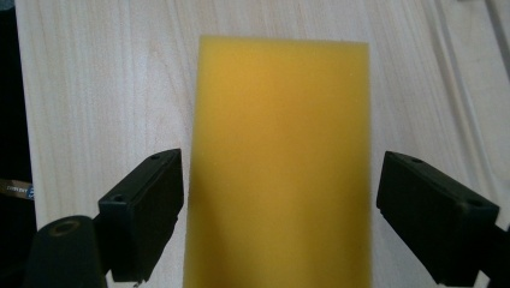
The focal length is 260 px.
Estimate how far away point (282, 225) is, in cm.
8.2
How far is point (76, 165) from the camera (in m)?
0.13
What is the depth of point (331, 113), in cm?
8.6
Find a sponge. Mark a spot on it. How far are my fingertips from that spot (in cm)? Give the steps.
Where the fingertips would meet: at (275, 159), depth ~ 11.2 cm
Sponge: at (278, 235), depth ~ 8.2 cm
Forward = object depth - fingertip depth = 8.2 - 11.2 = -3.0 cm
Right of the fingertips ~ -0.1 cm
Down from the fingertips ~ 2.2 cm
Distance = sqrt(forward**2 + right**2 + down**2) = sqrt((-3.0)**2 + (-0.1)**2 + 2.2**2) = 3.7 cm
